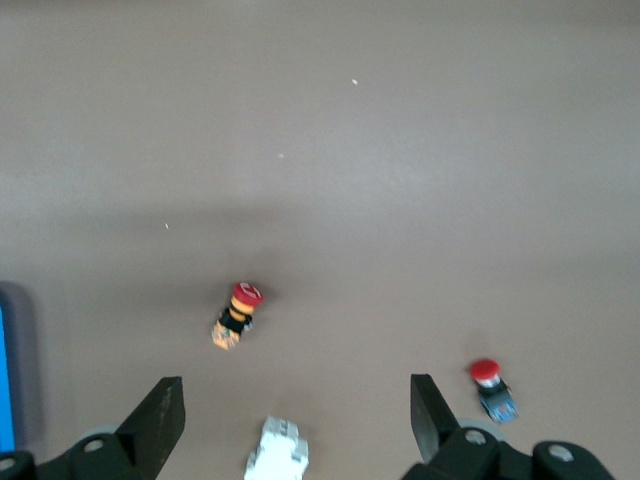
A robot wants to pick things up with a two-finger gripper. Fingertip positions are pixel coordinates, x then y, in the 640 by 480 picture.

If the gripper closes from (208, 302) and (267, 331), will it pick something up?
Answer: Yes

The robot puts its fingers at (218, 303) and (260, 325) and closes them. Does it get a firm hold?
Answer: Yes

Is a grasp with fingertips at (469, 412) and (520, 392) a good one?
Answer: Yes

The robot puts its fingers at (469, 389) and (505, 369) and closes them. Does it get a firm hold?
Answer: Yes

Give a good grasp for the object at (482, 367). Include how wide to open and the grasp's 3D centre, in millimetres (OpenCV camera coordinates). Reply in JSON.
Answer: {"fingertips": [[470, 396], [509, 379]], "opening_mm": 59, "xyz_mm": [228, 199, 522]}

